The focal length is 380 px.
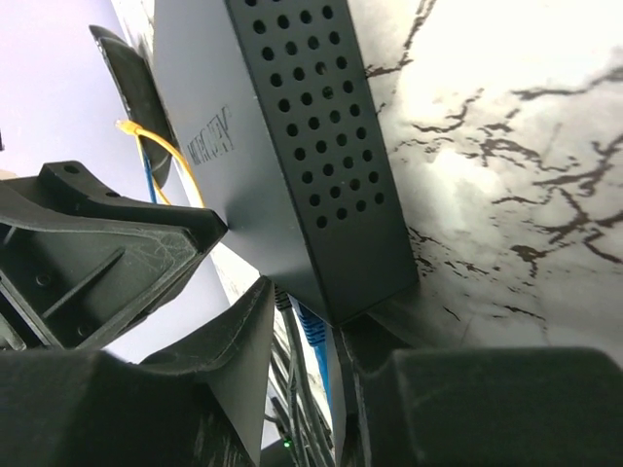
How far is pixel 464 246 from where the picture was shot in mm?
74

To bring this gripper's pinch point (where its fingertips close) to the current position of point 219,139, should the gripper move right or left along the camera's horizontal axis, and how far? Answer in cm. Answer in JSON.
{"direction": "left", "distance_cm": 2.3}

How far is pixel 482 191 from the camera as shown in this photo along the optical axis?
0.215 ft

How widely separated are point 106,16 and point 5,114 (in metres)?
0.21

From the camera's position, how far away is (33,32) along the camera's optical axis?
21.59 inches

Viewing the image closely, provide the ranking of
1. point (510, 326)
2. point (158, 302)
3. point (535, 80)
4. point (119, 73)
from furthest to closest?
point (119, 73) > point (158, 302) > point (510, 326) > point (535, 80)

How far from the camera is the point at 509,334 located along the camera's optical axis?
0.07 m

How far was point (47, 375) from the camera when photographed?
0.03m

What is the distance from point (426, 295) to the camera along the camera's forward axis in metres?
0.09

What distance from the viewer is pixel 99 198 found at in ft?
0.66

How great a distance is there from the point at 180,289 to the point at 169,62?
116 mm

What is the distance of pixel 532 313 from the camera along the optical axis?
65 millimetres

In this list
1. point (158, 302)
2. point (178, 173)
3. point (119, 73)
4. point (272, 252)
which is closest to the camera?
point (272, 252)

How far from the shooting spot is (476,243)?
0.234 feet

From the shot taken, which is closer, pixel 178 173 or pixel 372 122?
pixel 372 122

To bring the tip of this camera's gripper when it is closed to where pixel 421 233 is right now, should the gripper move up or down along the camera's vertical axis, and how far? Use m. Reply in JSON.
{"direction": "up", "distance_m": 0.020}

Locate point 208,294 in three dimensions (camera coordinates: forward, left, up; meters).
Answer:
(0.713, 0.197, -0.110)

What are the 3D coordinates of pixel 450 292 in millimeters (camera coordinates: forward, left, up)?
(84, -30, -13)

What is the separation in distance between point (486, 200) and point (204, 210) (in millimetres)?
137

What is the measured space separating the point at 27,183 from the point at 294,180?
0.646 ft

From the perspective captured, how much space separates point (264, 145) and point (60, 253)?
0.14 meters

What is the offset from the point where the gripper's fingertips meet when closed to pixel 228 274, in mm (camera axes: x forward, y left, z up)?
(361, 108, -33)

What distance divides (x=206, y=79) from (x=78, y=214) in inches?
5.65

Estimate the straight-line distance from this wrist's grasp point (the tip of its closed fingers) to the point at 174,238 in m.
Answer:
0.05

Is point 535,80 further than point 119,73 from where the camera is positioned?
No

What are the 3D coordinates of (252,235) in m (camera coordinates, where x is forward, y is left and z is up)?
(0.130, 0.021, 0.000)

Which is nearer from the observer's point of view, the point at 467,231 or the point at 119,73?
the point at 467,231
